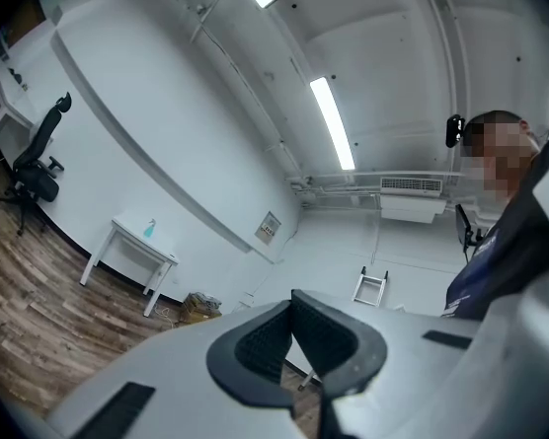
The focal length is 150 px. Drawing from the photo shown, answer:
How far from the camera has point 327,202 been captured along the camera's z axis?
3.23m

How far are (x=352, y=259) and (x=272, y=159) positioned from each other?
233.7 centimetres

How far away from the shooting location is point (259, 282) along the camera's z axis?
288.6 centimetres

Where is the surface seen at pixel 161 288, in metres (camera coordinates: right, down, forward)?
(-1.191, 0.717, 1.301)

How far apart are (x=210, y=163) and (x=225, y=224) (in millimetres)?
910

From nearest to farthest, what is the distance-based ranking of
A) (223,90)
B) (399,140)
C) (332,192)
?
1. (399,140)
2. (223,90)
3. (332,192)

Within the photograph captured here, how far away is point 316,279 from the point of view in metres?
2.38

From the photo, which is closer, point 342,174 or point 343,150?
point 343,150

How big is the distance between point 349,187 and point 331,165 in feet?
1.74

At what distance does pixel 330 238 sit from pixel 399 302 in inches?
63.38

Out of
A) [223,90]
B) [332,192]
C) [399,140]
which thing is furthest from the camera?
[332,192]

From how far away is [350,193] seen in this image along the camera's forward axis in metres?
2.61

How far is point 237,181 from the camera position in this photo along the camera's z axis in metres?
2.28

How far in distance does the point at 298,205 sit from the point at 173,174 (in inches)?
101.67

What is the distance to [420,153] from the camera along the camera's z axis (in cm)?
150.5

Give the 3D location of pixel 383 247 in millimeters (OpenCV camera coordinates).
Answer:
(1798, 468, 2087)

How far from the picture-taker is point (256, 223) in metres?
2.63

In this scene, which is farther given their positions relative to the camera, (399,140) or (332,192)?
(332,192)

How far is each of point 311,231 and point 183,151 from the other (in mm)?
2669

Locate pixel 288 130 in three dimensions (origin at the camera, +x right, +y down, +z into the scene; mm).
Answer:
(223, -1511, 2300)

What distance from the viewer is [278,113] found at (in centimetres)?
209.8

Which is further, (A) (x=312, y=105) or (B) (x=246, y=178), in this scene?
(B) (x=246, y=178)

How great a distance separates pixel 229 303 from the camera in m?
2.49
